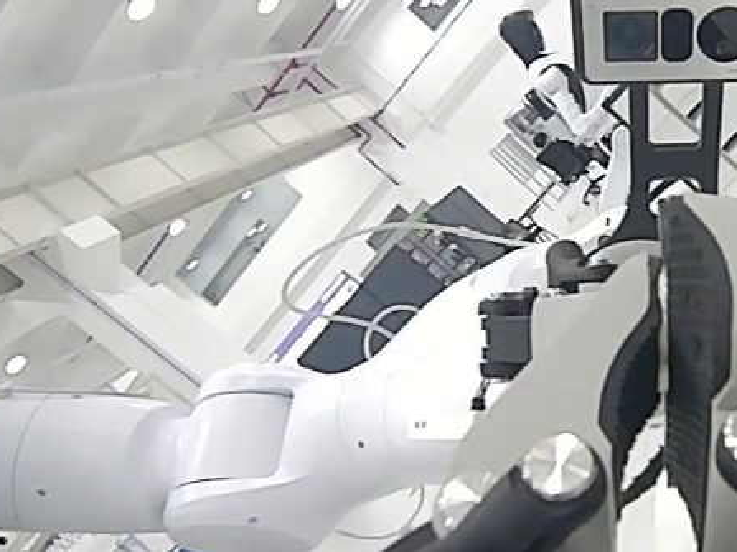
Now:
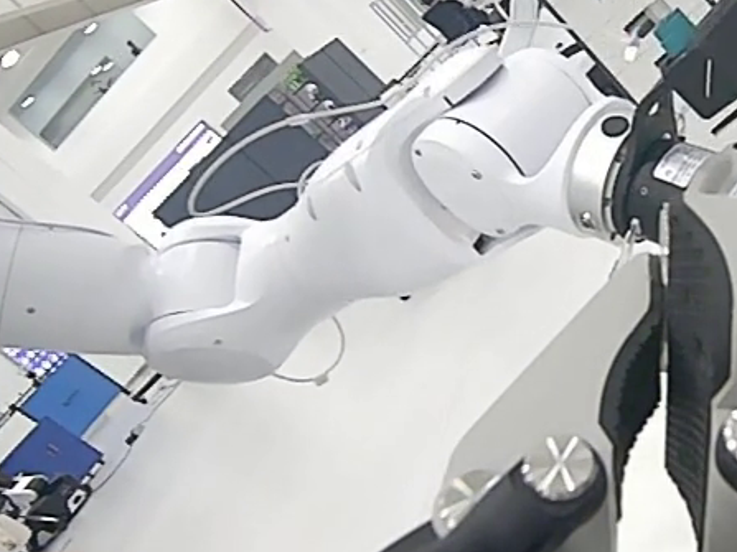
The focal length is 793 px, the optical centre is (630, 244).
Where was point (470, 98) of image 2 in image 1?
moved
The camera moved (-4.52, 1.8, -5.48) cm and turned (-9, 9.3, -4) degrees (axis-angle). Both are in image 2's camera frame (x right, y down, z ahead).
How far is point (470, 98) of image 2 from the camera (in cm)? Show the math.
Match in image 1: it moved, so can't triangulate
Depth by eye ≈ 43.4 cm
